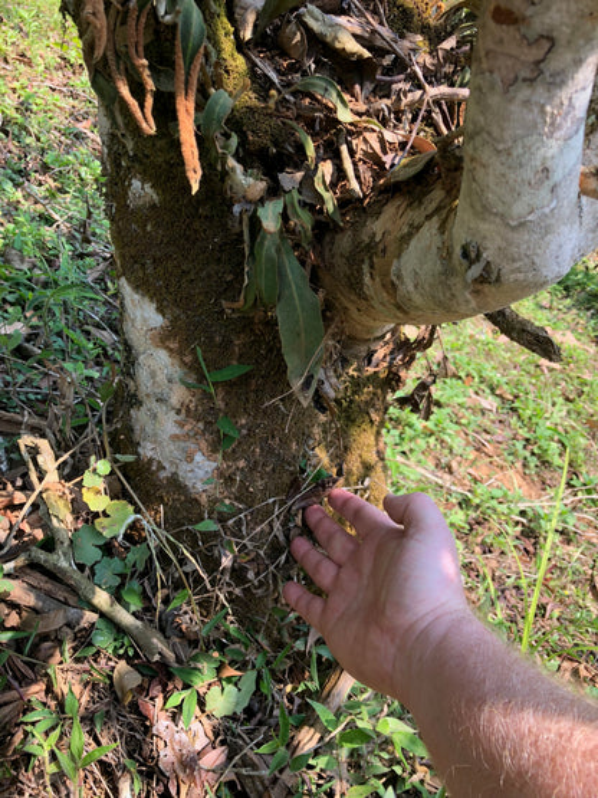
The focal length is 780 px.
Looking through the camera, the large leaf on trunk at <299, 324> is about 28.0 inches away.
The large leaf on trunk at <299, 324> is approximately 1.6 inches in width.
